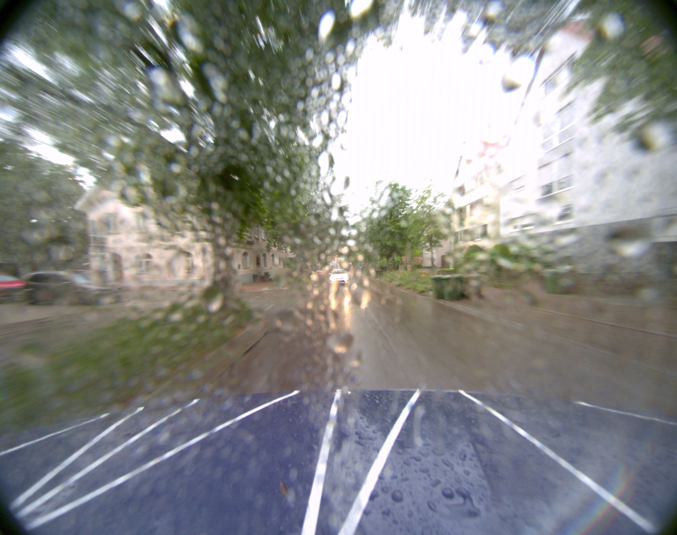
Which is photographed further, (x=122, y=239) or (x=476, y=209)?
(x=476, y=209)

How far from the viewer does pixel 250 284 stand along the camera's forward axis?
74.2 feet

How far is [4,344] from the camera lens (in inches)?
223

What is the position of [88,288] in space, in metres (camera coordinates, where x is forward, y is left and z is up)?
(11.15, 11.77, -0.87)

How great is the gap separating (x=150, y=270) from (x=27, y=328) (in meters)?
13.6

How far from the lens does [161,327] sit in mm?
5219

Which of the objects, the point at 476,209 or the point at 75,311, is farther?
the point at 476,209

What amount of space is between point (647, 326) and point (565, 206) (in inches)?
447

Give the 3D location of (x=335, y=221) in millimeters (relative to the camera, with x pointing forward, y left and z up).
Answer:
(24583, 471, 5059)

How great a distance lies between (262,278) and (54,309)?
15.9m

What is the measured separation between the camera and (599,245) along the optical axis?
1208 centimetres

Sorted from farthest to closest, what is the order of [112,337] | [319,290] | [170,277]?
[170,277]
[319,290]
[112,337]

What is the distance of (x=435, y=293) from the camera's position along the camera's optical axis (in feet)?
36.1

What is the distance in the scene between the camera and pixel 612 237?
37.4 feet

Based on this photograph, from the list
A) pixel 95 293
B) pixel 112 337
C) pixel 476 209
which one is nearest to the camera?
pixel 112 337

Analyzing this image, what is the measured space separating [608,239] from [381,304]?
38.5 feet

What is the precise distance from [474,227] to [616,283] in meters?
15.2

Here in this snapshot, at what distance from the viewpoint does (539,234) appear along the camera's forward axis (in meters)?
15.9

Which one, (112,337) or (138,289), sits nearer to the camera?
(112,337)

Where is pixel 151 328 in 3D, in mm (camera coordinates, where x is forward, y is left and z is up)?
(5686, 4511, -1400)

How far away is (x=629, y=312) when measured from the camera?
7.02 m

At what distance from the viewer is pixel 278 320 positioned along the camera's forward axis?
25.7 feet

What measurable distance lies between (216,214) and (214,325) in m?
2.73
